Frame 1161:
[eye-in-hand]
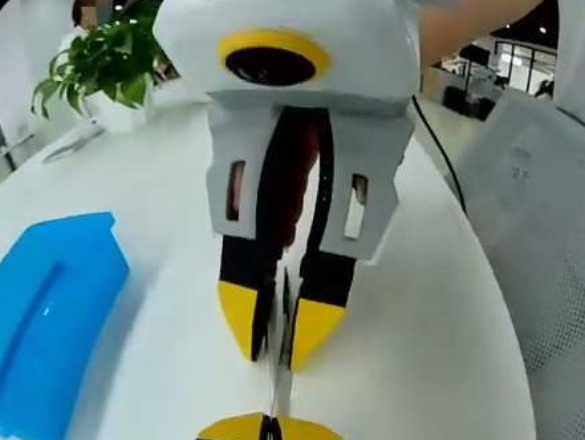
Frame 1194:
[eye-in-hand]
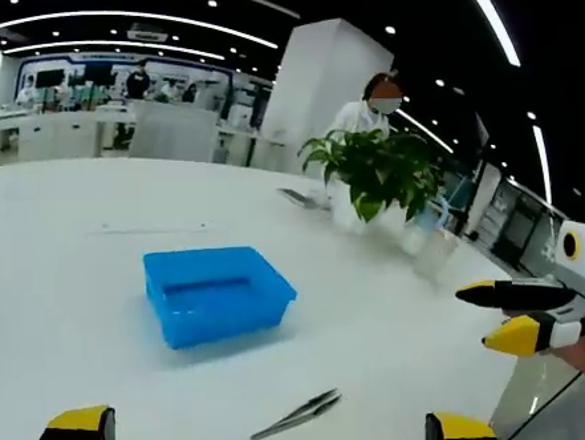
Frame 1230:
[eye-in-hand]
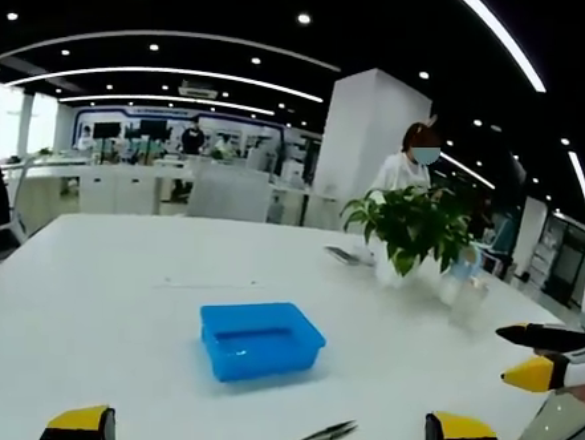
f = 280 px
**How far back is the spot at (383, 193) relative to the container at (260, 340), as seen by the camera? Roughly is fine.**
43 centimeters

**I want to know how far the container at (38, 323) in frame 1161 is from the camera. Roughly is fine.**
15 centimeters

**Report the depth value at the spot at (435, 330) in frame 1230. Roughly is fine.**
61 centimeters

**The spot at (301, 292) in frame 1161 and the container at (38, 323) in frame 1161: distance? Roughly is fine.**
23 centimeters

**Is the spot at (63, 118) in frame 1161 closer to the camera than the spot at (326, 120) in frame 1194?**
yes

